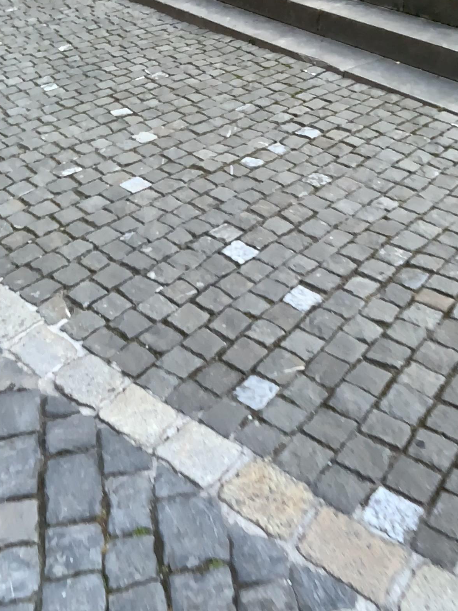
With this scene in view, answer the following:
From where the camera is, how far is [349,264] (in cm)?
214

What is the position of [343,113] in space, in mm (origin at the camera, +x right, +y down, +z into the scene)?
(568, -958, 3117)

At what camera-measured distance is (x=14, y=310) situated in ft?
6.62

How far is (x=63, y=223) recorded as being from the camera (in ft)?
7.91

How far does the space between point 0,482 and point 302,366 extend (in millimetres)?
855

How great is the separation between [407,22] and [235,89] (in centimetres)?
111

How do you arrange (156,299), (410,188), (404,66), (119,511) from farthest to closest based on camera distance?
(404,66) → (410,188) → (156,299) → (119,511)

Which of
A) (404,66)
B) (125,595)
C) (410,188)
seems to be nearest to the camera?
(125,595)

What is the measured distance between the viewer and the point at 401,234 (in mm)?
2263

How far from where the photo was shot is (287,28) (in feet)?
13.3

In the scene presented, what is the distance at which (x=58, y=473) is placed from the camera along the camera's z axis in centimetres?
152

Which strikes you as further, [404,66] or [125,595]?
[404,66]

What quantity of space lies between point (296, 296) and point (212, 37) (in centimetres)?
281

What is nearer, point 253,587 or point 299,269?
point 253,587

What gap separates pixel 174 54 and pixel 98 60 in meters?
0.48

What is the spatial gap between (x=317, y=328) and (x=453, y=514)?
2.20 ft

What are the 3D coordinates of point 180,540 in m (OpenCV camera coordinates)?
(-0.11, 0.52, 1.37)

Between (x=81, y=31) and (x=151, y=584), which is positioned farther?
(x=81, y=31)

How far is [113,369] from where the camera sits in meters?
1.80

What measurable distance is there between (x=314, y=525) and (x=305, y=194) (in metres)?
1.46

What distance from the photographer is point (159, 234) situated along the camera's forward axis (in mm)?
2310

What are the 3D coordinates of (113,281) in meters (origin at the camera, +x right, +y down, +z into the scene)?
(-0.39, -0.08, 2.10)

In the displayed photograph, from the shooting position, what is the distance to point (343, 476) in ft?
4.93
